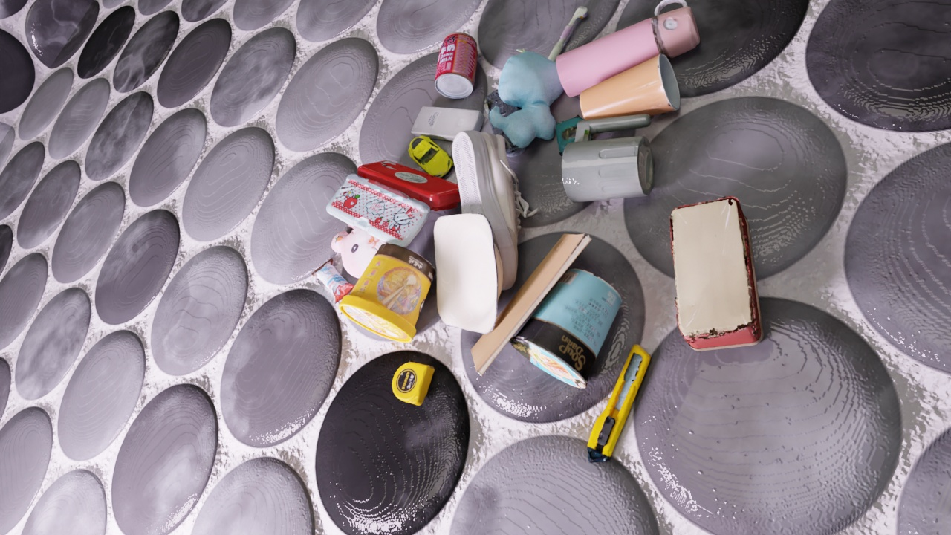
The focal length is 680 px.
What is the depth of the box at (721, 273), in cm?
78.9
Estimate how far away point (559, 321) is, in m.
0.79
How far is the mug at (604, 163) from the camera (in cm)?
92.0
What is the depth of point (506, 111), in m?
1.06
